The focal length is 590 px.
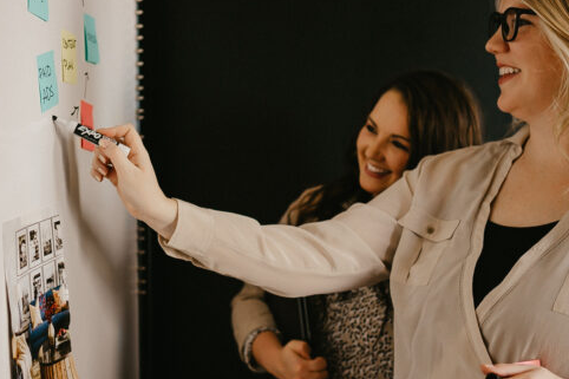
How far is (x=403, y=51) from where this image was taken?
1.86 metres

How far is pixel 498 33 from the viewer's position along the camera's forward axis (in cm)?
114

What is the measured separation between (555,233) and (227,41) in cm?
113

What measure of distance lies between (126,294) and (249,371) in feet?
1.76

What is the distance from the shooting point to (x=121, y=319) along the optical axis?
5.12ft

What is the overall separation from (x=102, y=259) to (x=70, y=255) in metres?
0.24

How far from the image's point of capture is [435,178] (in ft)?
4.07

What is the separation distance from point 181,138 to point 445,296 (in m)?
1.03

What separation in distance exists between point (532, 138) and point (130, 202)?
746 mm

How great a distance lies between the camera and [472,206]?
1168 mm

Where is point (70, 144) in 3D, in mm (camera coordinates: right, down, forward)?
(-430, -90, 1133)

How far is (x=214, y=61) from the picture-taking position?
1.84m

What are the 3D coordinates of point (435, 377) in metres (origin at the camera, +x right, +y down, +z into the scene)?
(0.26, 0.33, 1.09)

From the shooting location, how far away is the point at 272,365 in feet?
4.74

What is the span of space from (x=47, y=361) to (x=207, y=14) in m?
1.20

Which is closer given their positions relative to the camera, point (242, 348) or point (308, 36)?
point (242, 348)

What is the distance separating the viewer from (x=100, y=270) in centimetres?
136

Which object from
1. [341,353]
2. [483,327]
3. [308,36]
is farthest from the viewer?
[308,36]

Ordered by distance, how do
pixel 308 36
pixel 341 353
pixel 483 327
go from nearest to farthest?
pixel 483 327
pixel 341 353
pixel 308 36

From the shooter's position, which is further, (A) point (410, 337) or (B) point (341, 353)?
(B) point (341, 353)

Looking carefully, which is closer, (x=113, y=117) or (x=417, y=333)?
(x=417, y=333)

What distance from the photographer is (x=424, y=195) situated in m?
1.23

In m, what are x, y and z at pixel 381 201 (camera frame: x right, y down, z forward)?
(0.20, 0.03, 1.30)
